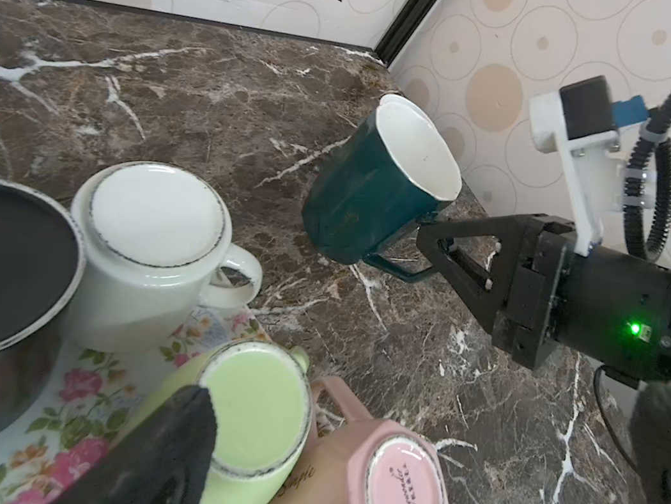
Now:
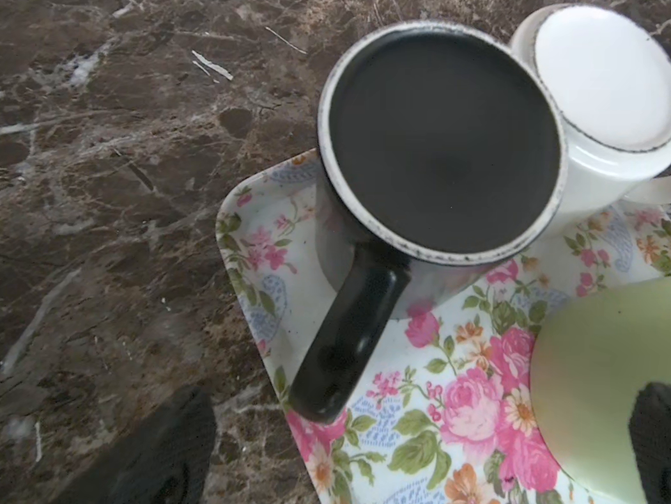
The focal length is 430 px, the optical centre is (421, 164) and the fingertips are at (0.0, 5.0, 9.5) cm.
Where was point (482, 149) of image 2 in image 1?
out of view
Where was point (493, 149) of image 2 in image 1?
[6, 273]
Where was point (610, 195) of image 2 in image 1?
[170, 302]
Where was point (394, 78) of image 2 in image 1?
out of view
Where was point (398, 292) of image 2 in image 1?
out of view
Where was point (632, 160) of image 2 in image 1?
[167, 273]
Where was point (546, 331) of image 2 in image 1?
[119, 433]
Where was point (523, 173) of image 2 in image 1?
[36, 288]
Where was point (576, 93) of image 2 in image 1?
[128, 227]
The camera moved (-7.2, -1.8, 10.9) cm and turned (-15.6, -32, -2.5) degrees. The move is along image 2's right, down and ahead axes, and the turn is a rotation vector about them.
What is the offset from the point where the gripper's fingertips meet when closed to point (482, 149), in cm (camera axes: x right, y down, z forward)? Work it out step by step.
Same point in image 1: out of view, so can't triangulate
Depth by eye ≈ 13.2 cm
Right of the camera = (x − centre x) × depth / focal length = (482 − 421) × 13.2 / 430 = 1.9 cm
Down from the camera = (y − centre y) × depth / focal length = (149 − 164) × 13.2 / 430 = -0.5 cm
From the fingertips = (right, down, depth) − fingertips = (1.9, -0.5, 13.2) − (0.0, 5.0, 9.5) = (1.9, -5.5, 3.7) cm
Between the fingers? no
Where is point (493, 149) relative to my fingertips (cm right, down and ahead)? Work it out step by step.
Same point in image 1: (6, 273)
Lens distortion: small
With the camera's turn undone = (6, 273) rotated by (15.6, 32, 2.5) degrees = (333, 130)
Disparity in x = 333 − 493 = -160 px
Pixels from centre = 333 − 421 = -88 px
Depth = (focal length × move right − pixels from centre × move ahead) / disparity = (430 × (-7.2) − (-88) × 10.9) / (-160) = (-3096 − (-959.2)) / (-160) = -2136.8 / (-160) = 13.4 cm
Right of the camera = (x − centre x) × depth / focal length = (493 − 421) × 13.4 / 430 = 2.2 cm
Down from the camera = (y − centre y) × depth / focal length = (149 − 164) × 13.4 / 430 = -0.5 cm
From the fingertips = (right, down, depth) − fingertips = (2.2, -0.5, 13.4) − (0.0, 5.0, 9.5) = (2.2, -5.5, 3.9) cm
Between the fingers? no
